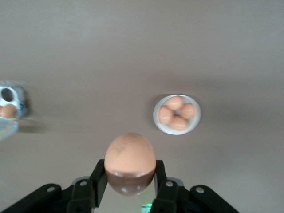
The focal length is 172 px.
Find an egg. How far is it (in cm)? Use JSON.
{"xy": [129, 154], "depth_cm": 14.0}
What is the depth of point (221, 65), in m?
0.47
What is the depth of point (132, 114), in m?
0.52
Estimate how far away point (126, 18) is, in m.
0.43
